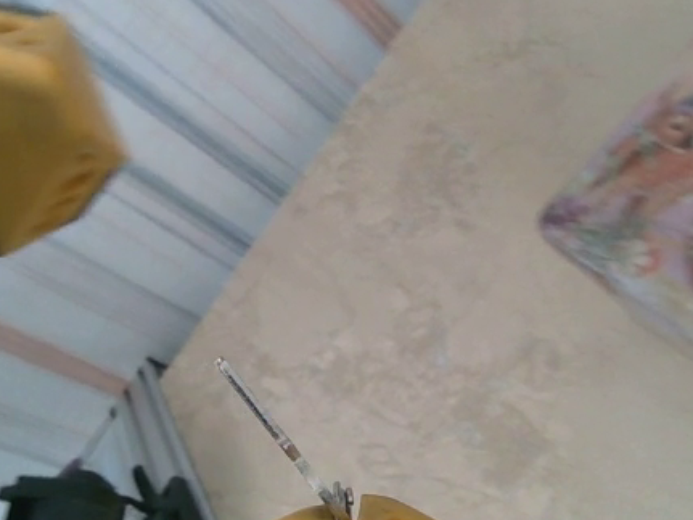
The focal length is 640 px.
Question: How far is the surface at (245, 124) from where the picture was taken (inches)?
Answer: 28.3 inches

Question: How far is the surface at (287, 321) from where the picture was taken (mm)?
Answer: 569 millimeters

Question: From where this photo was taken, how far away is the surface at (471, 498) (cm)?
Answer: 34.2 centimeters

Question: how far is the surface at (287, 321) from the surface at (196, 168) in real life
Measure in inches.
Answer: 9.3 inches

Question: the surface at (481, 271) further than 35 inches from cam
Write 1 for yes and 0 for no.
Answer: 0

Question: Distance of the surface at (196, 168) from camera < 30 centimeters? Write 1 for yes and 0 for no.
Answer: 0

